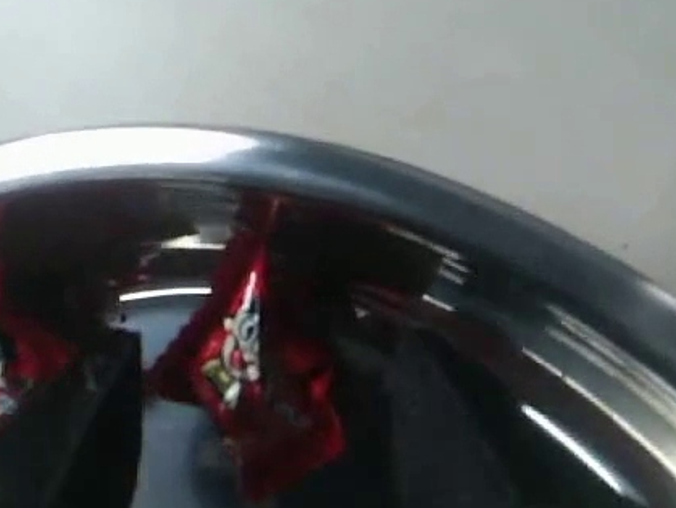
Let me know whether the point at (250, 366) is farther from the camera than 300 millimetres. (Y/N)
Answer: N.
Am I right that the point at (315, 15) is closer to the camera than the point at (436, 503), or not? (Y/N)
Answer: N.
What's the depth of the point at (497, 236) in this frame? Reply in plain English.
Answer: About 106 millimetres from the camera.
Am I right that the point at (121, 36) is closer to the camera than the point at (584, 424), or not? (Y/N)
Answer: N.
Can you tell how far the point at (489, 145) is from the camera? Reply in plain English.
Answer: I'd estimate 142 millimetres.
